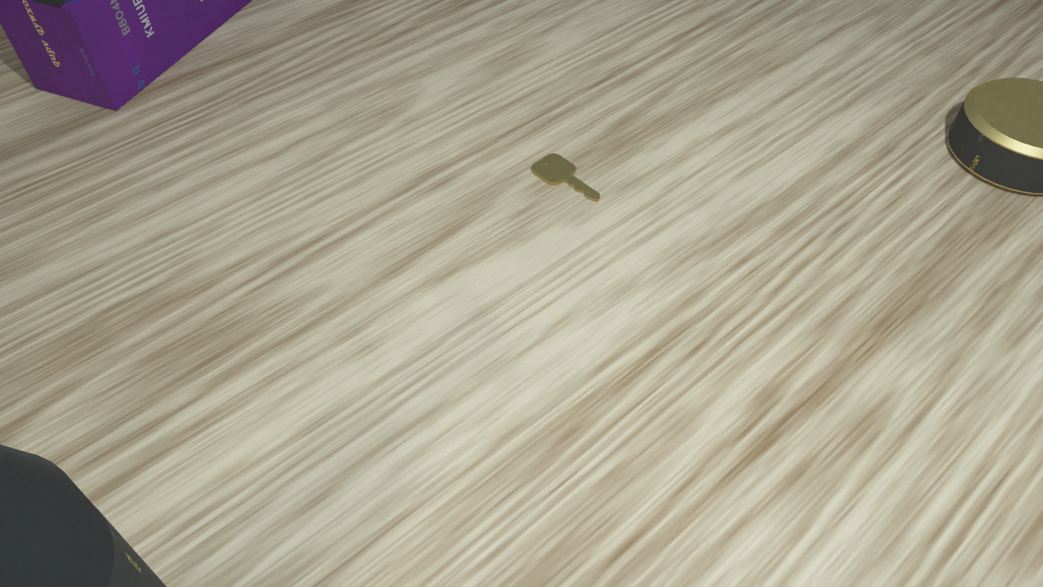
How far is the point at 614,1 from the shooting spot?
2.151 ft

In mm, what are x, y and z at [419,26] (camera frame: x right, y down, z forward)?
(-81, -213, 628)

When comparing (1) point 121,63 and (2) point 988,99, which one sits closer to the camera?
(2) point 988,99

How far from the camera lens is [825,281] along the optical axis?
17.71 inches

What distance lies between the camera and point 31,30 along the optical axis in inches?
20.62

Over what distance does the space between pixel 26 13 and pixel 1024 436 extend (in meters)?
0.63

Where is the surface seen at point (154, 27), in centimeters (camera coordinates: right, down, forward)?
(-26.2, -19.0, 56.3)

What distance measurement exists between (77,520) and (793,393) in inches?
12.58

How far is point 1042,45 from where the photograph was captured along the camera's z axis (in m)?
0.61

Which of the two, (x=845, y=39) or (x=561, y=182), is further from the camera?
(x=845, y=39)

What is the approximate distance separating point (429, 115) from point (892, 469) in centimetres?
36.4

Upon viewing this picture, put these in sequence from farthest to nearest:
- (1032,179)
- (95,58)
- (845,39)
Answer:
(845,39) → (95,58) → (1032,179)

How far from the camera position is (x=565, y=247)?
46.7cm

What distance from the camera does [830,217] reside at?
0.48 metres

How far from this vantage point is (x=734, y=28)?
2.060 feet

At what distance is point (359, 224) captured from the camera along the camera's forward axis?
1.572ft

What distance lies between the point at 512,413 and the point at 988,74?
46.0 centimetres

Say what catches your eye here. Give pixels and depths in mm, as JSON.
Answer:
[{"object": "key", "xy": [562, 173], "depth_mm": 506}]
